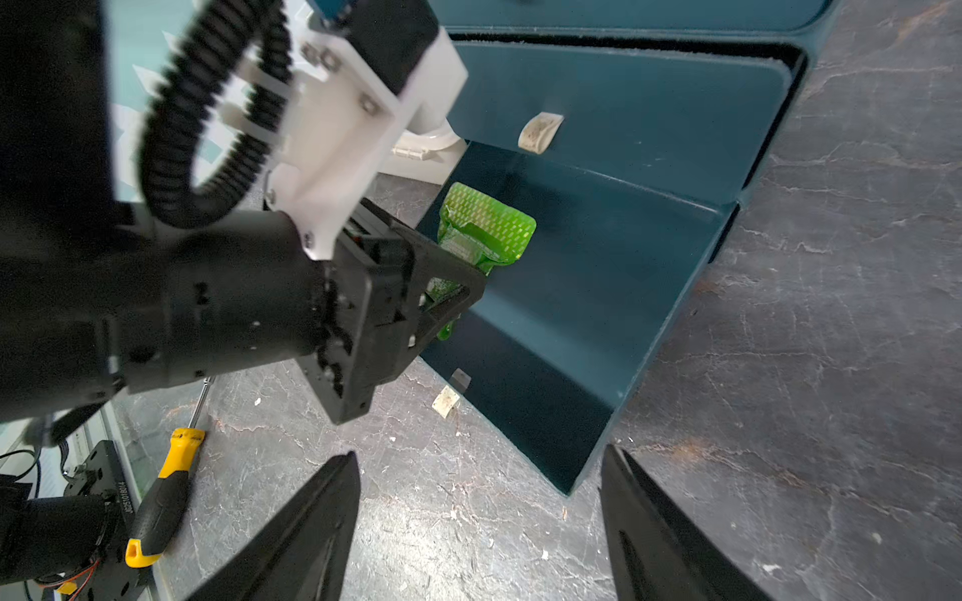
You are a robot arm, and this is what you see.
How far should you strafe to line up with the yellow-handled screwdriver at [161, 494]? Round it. 0.29 m left
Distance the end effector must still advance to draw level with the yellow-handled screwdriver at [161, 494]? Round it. 0.14 m
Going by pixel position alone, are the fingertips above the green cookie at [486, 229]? No
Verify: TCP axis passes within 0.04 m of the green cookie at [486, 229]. Yes
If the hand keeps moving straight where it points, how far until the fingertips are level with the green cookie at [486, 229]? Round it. 0.15 m
